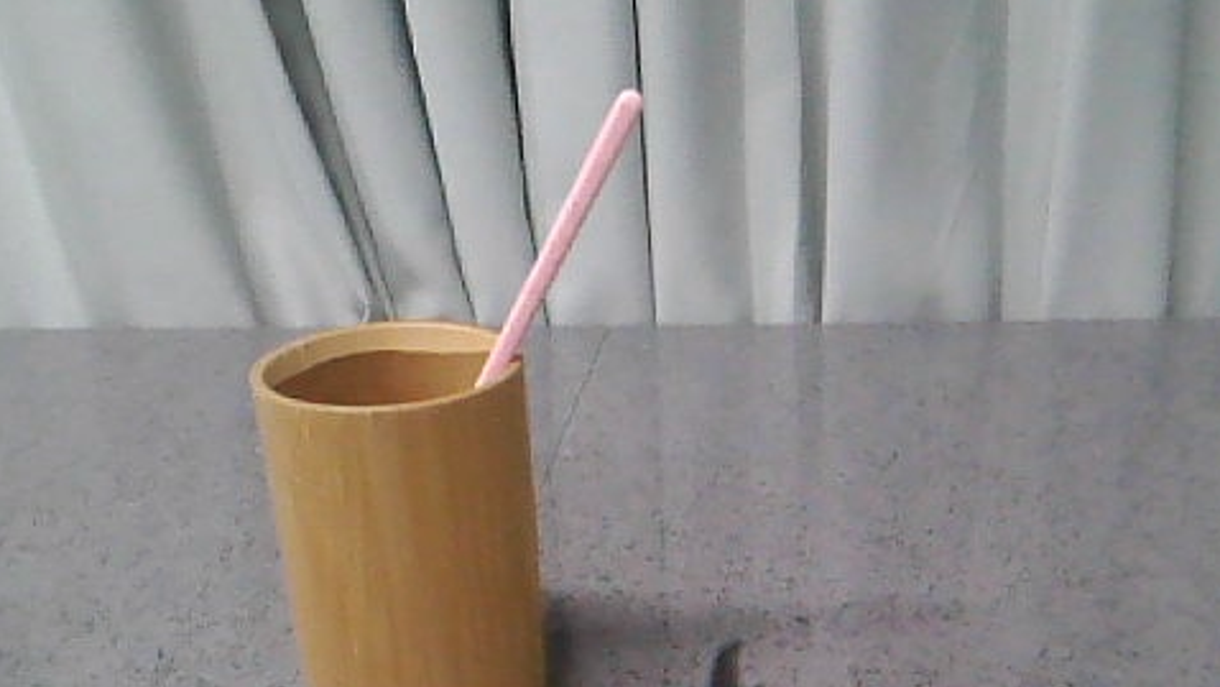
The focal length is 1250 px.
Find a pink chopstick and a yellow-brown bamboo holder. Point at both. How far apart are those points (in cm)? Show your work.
Pink chopstick: at (624, 113), depth: about 36.2 cm
Yellow-brown bamboo holder: at (396, 460), depth: about 35.8 cm
Difference across the image: about 11.9 cm
Depth difference = 36.2 - 35.8 = 0.4 cm
Total distance = sqrt(difference across the image^2 + depth difference^2) = sqrt(11.9^2 + 0.4^2) = 11.9 cm
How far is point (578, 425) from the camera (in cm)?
67.2
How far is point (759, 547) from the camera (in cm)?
54.0
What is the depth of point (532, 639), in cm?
41.3
